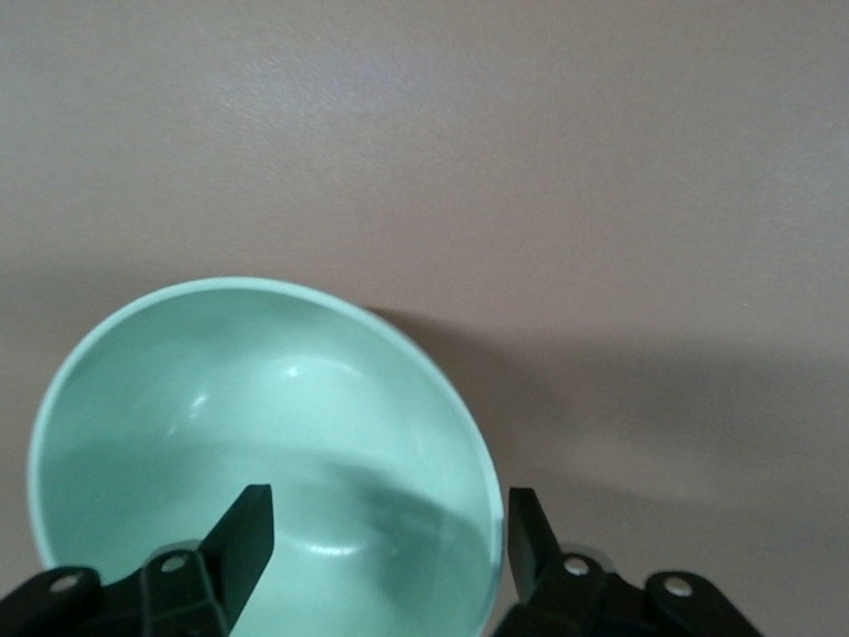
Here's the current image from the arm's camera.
Give me the fingertip distance to the green bowl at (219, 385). Use inches. A rough figure will do.

The gap between the jaw tips and the green bowl is about 3 inches.

